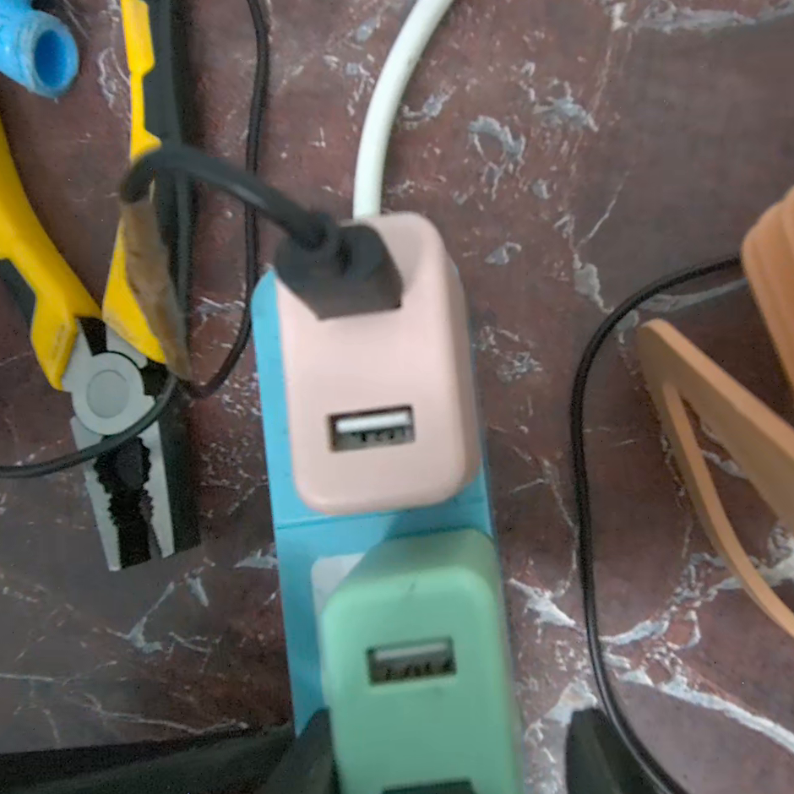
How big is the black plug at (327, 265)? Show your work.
Actual span: about 1.5 cm
Opposite edges: (278, 273), (391, 257)
Apparent span = sqrt((391 - 278)^2 + (273 - 257)^2) = 114 px
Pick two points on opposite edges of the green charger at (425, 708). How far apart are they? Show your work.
Actual span: about 2.7 cm
Opposite edges: (330, 720), (513, 698)
Apparent span = sqrt((513 - 330)^2 + (720 - 698)^2) = 184 px
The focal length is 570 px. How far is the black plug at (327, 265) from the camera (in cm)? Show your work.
Distance from the camera = focal length * actual span / apparent span = 570 * 1.5 / 114 = 7.5 cm
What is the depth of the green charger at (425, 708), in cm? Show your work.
Distance from the camera = focal length * actual span / apparent span = 570 * 2.7 / 184 = 8.4 cm
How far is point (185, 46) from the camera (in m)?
0.166
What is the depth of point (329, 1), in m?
0.166
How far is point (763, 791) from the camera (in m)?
0.145
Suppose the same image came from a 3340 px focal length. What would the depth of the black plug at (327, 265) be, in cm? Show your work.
Distance from the camera = focal length * actual span / apparent span = 3340 * 1.5 / 114 = 43.9 cm
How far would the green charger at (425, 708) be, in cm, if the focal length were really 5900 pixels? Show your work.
Distance from the camera = focal length * actual span / apparent span = 5900 * 2.7 / 184 = 86.6 cm
